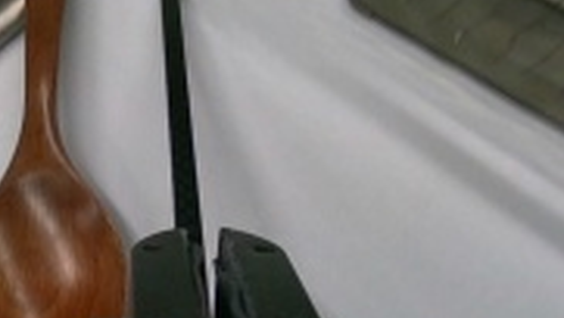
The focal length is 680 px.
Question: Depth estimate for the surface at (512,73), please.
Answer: 194 mm

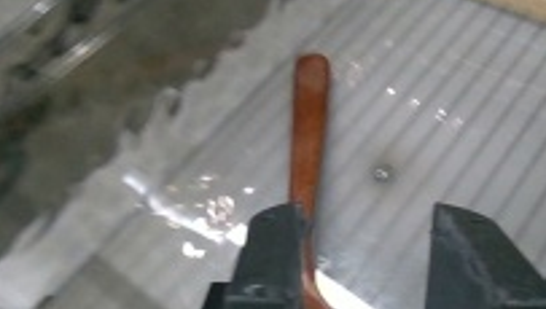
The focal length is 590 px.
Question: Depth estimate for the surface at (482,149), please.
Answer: 232 mm

